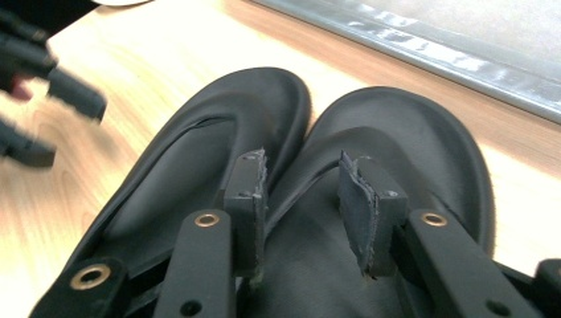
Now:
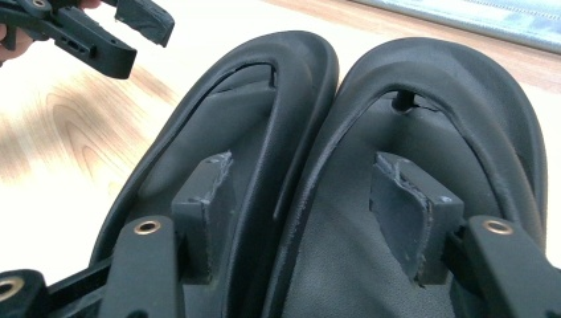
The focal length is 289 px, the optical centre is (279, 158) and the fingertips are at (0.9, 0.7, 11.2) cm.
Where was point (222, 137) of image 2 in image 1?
[186, 182]
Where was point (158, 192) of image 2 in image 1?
[123, 234]
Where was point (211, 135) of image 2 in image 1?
[176, 180]
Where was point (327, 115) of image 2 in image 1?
[290, 166]
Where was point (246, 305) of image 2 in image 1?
out of view
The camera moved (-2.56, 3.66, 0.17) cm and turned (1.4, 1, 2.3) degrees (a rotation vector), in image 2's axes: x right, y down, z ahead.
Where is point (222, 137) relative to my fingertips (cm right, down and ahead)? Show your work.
In image 1: (186, 182)
Lens distortion: small
Corrected for the turn = (186, 182) rotated by (-1.4, -1, -2.3) degrees = (181, 193)
Parallax in y = 193 - 137 = 56 px
Pixels from centre = 193 - 158 = 35 px
Depth = (focal length × move down - pixels from centre × move ahead) / parallax = (289 × 3.66 - 35 × 0.17) / 56 = (1057.74 - 5.95) / 56 = 1051.79 / 56 = 18.8 cm
Right of the camera = (x - centre x) × depth / focal length = (222 - 279) × 18.8 / 289 = -3.7 cm
Down from the camera = (y - centre y) × depth / focal length = (137 - 158) × 18.8 / 289 = -1.4 cm
Offset = (right, down, depth) - fingertips = (-3.7, -1.4, 18.8) - (0.9, 0.7, 11.2) = (-4.6, -2.1, 7.6) cm
Between the fingers? no
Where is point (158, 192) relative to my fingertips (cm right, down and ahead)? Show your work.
In image 1: (123, 234)
Lens distortion: small
Corrected for the turn = (123, 234) rotated by (-1.4, -1, -2.3) degrees = (119, 249)
Parallax in y = 249 - 192 = 57 px
Pixels from centre = 249 - 158 = 91 px
Depth = (focal length × move down - pixels from centre × move ahead) / parallax = (289 × 3.66 - 91 × 0.17) / 57 = (1057.74 - 15.47) / 57 = 1042.27 / 57 = 18.3 cm
Right of the camera = (x - centre x) × depth / focal length = (158 - 279) × 18.3 / 289 = -7.7 cm
Down from the camera = (y - centre y) × depth / focal length = (192 - 158) × 18.3 / 289 = 2.2 cm
Offset = (right, down, depth) - fingertips = (-7.7, 2.2, 18.3) - (0.9, 0.7, 11.2) = (-8.6, 1.5, 7.1) cm
Between the fingers? no
